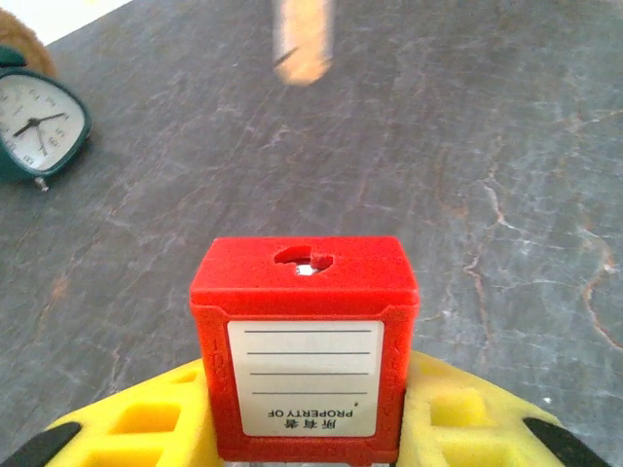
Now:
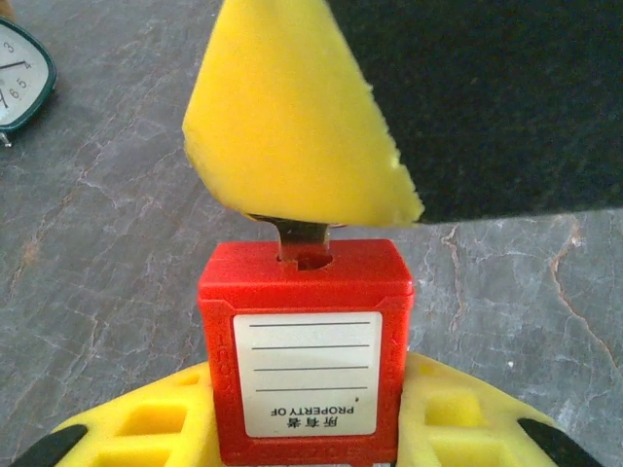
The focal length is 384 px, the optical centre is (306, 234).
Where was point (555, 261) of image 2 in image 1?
[587, 288]
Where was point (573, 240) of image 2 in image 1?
[606, 267]
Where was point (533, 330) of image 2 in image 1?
[570, 363]
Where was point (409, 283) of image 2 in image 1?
[414, 292]
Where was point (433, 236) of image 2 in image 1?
[455, 266]
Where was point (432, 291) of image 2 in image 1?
[457, 322]
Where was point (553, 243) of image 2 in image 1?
[584, 270]
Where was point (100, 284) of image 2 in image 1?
[123, 319]
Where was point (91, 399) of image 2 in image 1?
hidden
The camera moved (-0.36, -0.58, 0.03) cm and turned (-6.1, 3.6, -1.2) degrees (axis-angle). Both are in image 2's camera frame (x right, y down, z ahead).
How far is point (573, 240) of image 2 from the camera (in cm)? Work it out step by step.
Same point in image 1: (606, 267)
Lens distortion: small
Without the rotation = (606, 267) rotated by (6.1, -3.6, 1.2) degrees = (568, 231)
Parallax in y = 231 − 240 = -9 px, too small to triangulate
Depth by eye ≈ 24.5 cm
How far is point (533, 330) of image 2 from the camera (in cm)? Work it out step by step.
Same point in image 1: (570, 363)
Lens distortion: small
Without the rotation = (570, 363) rotated by (6.1, -3.6, 1.2) degrees = (527, 320)
Parallax in y = 320 − 330 = -10 px
Pixels from centre = 320 − 234 = 86 px
Depth = (focal length × move down − pixels from centre × move ahead) / parallax = (384 × (-0.58) − 86 × 0.03) / (-10) = (-222.72 − 2.58) / (-10) = -225.3 / (-10) = 22.5 cm
